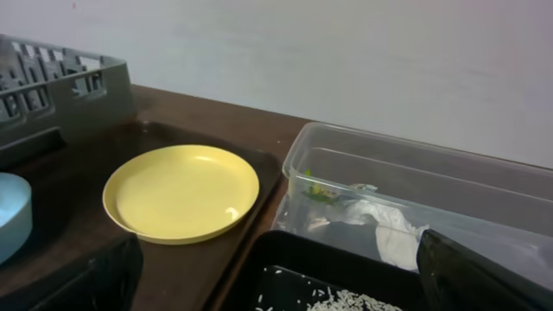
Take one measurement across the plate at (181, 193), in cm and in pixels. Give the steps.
Real span ≈ 18.2 cm
Edge pixels: (103, 194), (257, 194)
Span in pixels = 257 - 103 = 154 px
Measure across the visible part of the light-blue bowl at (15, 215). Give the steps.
Real span ≈ 7.3 cm
Edge pixels: (15, 175), (15, 250)
Span in pixels = 250 - 175 = 75 px
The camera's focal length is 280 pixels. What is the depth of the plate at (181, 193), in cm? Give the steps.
Distance from the camera = focal length * real span / span in pixels = 280 * 18.2 / 154 = 33.1 cm
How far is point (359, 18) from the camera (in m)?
0.502
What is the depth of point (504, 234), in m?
0.336
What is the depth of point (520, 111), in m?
0.498
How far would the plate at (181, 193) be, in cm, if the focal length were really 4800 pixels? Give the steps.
Distance from the camera = focal length * real span / span in pixels = 4800 * 18.2 / 154 = 567.3 cm
